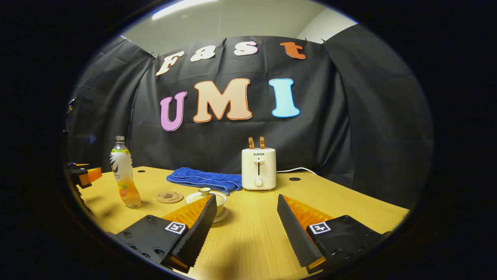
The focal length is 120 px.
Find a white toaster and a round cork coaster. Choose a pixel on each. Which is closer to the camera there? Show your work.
White toaster: at (258, 158), depth ≈ 45.0 cm
Round cork coaster: at (168, 196), depth ≈ 31.4 cm
Comparison: 31.4 < 45.0
Closer: round cork coaster
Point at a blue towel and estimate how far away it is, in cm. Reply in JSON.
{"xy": [225, 183], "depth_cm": 46.0}
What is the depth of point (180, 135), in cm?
81.1
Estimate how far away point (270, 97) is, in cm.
77.2
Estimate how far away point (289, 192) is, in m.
0.412
